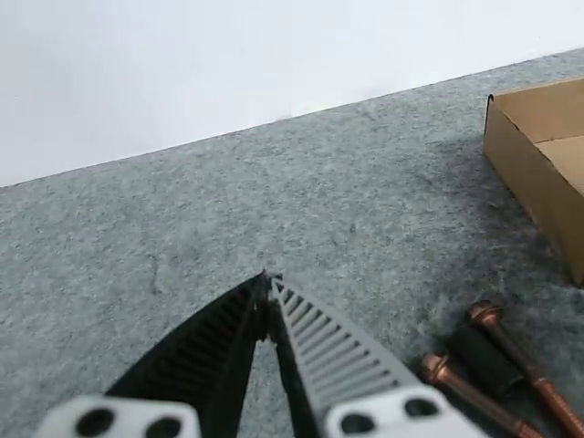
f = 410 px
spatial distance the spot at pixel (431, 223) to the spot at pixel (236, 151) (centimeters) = 21.2
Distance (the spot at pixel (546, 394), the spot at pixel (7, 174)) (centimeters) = 51.3
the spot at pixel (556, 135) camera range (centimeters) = 32.4
